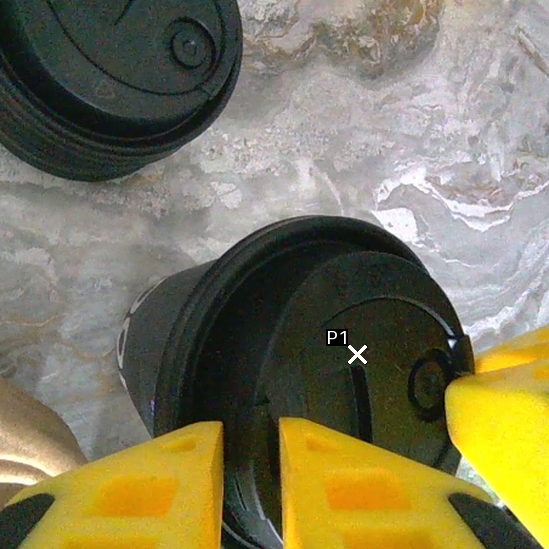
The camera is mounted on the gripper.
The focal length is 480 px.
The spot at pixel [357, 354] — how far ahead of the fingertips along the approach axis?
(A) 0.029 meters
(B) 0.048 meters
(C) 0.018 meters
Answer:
(C) 0.018 meters
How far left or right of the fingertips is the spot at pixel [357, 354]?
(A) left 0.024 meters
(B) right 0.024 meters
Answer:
(B) right 0.024 meters
